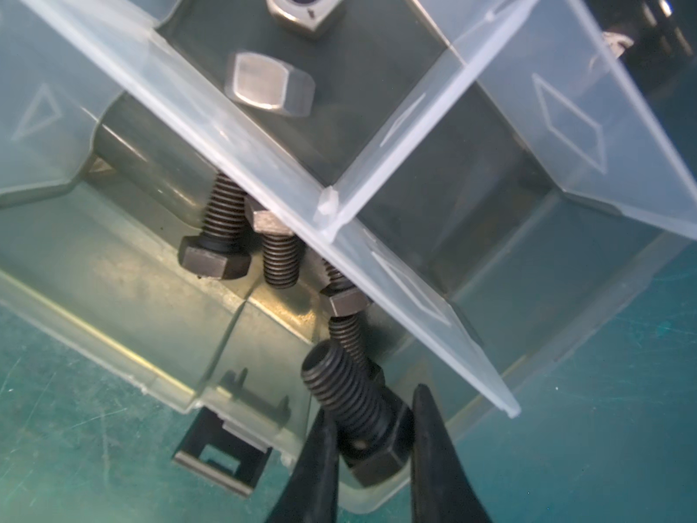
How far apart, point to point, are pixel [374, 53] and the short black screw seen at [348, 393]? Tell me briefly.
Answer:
They're about 10.0 centimeters apart.
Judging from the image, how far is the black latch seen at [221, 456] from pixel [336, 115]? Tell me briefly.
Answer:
Looks like 11.0 centimeters.
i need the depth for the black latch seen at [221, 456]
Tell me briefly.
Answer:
It's 9.1 centimeters away.
